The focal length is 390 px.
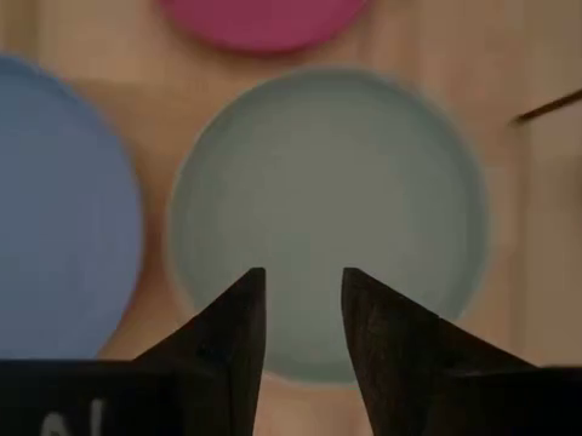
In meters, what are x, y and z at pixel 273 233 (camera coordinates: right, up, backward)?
(-0.011, -0.009, -0.237)

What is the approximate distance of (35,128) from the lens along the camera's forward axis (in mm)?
209

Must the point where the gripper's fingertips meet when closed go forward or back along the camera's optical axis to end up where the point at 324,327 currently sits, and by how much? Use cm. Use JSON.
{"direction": "forward", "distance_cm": 11.9}

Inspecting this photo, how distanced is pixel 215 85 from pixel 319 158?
0.105 m

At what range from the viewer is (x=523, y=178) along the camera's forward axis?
1.038ft

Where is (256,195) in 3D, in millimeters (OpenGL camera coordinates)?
(-21, 14, -239)

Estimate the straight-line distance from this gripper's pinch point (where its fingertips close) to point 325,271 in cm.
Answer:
12.7

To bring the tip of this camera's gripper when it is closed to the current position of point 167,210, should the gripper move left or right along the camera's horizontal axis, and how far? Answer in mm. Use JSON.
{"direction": "left", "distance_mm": 78}

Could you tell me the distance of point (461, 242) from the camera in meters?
0.236

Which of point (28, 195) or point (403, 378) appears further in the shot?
point (28, 195)

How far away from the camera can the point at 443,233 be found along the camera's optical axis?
239mm

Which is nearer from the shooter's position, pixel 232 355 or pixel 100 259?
pixel 232 355

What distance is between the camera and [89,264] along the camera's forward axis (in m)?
0.213

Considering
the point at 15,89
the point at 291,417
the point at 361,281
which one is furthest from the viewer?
the point at 291,417

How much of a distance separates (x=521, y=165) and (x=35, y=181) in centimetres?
34.5

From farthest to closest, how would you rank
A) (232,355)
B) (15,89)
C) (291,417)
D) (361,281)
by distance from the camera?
(291,417)
(15,89)
(361,281)
(232,355)

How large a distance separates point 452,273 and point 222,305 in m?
0.190

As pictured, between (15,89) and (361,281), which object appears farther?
(15,89)

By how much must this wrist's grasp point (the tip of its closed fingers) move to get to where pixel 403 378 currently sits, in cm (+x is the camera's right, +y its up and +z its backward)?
(1.4, -0.8, 4.0)

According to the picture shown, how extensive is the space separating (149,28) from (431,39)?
0.218 metres

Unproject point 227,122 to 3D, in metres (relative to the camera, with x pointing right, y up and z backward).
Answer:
(-0.039, 0.058, -0.237)

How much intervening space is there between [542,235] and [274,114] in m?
0.235

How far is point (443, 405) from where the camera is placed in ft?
0.188

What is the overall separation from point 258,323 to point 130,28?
0.916ft

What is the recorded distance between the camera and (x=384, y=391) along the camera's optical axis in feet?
0.254

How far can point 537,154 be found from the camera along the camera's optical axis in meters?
0.322

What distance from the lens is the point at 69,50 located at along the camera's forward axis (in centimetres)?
27.5
